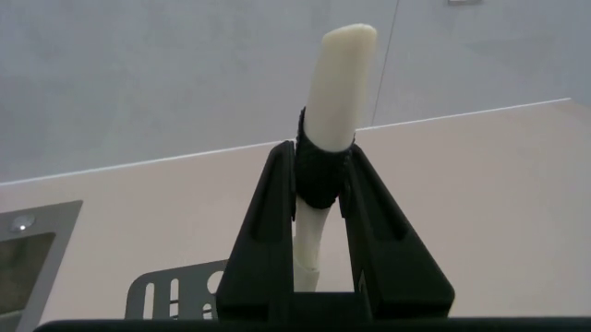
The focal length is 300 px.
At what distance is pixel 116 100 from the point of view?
51.4 cm

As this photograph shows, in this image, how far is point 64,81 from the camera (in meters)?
0.471

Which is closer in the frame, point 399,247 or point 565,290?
point 399,247

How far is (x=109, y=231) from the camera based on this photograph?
488 millimetres

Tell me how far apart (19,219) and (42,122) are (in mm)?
167

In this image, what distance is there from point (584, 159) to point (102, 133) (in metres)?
0.993

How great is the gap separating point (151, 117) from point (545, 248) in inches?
27.68

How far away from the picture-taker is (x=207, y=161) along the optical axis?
2.046 ft

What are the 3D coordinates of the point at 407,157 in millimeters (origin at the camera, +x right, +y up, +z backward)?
(243, 27, -635)

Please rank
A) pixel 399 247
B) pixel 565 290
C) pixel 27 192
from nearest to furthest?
1. pixel 399 247
2. pixel 565 290
3. pixel 27 192

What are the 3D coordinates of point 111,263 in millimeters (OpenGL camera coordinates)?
(-268, -138, -443)

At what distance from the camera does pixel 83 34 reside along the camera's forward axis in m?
0.439

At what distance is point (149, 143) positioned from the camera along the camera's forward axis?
584 mm

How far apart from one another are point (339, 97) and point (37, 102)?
1.915ft

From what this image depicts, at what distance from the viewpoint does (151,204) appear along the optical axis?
1.750ft

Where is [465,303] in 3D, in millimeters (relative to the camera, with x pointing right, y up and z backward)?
(233, -180, -399)

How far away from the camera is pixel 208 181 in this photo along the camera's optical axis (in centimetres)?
58.0

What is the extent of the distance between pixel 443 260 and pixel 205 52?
50.7 cm

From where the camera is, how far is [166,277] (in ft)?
0.671

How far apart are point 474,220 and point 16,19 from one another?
0.754 metres

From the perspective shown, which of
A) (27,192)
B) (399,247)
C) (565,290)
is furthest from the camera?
(27,192)

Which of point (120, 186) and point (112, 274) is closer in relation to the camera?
point (112, 274)

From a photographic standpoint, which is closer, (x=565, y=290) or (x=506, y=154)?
(x=565, y=290)
